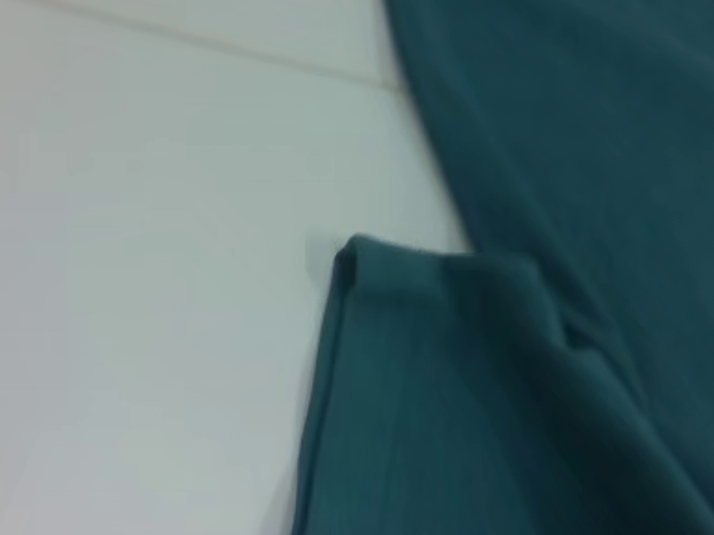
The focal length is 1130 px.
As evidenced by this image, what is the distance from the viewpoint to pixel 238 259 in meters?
0.32

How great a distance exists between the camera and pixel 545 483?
306 mm

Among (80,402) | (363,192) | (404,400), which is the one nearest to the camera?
(80,402)

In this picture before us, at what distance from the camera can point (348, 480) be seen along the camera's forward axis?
0.933 feet

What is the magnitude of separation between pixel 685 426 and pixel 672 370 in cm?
1.9

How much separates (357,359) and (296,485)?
45mm

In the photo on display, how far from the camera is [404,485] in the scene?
29.0cm

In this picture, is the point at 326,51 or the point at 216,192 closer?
the point at 216,192

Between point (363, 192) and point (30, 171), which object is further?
point (363, 192)

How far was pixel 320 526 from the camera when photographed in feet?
0.89

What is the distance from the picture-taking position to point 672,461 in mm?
294

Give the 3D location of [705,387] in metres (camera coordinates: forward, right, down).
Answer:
(0.348, 0.104, 0.036)

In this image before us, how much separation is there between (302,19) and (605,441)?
18.6 cm

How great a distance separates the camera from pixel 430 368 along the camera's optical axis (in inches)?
12.50

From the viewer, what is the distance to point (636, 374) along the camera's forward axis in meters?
0.32

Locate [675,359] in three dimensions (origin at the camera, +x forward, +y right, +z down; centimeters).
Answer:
(35.0, 9.6, 2.8)

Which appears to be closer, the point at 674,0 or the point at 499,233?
the point at 499,233

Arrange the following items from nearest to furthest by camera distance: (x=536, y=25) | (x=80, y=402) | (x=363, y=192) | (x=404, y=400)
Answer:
1. (x=80, y=402)
2. (x=404, y=400)
3. (x=363, y=192)
4. (x=536, y=25)

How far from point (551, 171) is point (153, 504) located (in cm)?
19.5

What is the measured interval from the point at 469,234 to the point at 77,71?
0.433ft

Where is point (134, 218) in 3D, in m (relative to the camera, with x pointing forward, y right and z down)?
(0.316, -0.062, -0.014)

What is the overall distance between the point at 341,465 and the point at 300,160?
11.0cm

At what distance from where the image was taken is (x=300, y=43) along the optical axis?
393 millimetres
